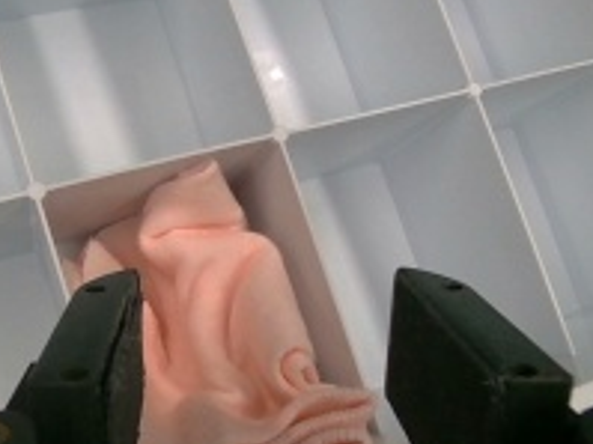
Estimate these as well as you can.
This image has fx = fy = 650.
What depth does the camera see pixel (308, 403) at? Reply in plain English.
Around 0.131m.
Would you say pixel (227, 379) or pixel (588, 353) is farther from the camera? Reply in plain English.
Pixel (588, 353) lies farther out.
Estimate how far from the lens pixel (281, 180) is. Reply in plain English.
About 0.161m.
What's the z-distance of pixel (204, 153) from the camera? Reply in plain English.
It's roughly 0.152m from the lens.
Which one is more in the foreground, pixel (448, 87) or pixel (329, 397)? Reply in plain English.
Pixel (329, 397) is the nearer one.
